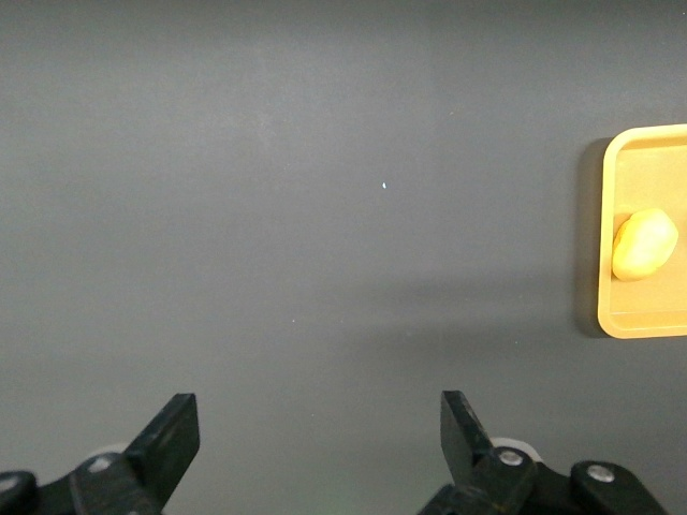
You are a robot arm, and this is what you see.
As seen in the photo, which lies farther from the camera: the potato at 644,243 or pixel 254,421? Looks like pixel 254,421.
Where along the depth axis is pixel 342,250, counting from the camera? Roughly 21.6 inches from the viewpoint.
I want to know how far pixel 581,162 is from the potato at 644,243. ~4.8 inches
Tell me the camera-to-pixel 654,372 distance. I'd say 22.2 inches.
